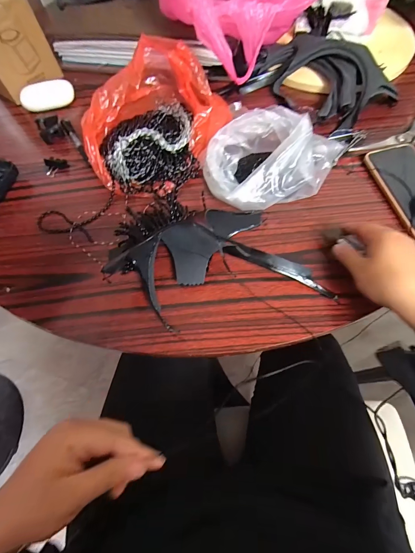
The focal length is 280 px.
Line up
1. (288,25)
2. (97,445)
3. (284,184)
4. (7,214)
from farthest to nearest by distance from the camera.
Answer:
(288,25)
(7,214)
(284,184)
(97,445)

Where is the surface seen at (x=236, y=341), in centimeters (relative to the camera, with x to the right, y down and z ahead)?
(3.4, 7.7, 32.7)

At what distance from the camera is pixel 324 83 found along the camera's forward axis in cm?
48.8

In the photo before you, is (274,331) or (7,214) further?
(7,214)

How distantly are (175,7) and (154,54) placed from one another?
8.2 centimetres

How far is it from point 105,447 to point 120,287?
0.199 meters

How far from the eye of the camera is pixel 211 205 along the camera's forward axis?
40.9 cm

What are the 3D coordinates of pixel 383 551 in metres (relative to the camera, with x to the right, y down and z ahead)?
(0.194, 0.304, 0.306)

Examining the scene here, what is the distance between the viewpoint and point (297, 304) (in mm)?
345

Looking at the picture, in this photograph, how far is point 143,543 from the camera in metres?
0.317

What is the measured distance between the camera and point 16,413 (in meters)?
0.987

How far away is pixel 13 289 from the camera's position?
1.219 feet

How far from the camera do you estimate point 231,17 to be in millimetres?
426

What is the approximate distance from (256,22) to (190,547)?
74.4cm

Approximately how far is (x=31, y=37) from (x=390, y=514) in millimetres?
920

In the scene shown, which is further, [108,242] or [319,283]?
[108,242]

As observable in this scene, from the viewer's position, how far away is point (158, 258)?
1.244 feet

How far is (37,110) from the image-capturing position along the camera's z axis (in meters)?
0.527

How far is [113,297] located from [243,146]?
28.5cm

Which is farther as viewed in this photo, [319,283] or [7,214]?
[7,214]

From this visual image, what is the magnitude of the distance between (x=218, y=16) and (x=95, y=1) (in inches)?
12.05

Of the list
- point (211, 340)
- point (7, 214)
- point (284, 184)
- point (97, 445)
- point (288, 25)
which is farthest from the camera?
point (288, 25)

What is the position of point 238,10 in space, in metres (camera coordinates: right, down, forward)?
(0.047, -0.407, 0.425)
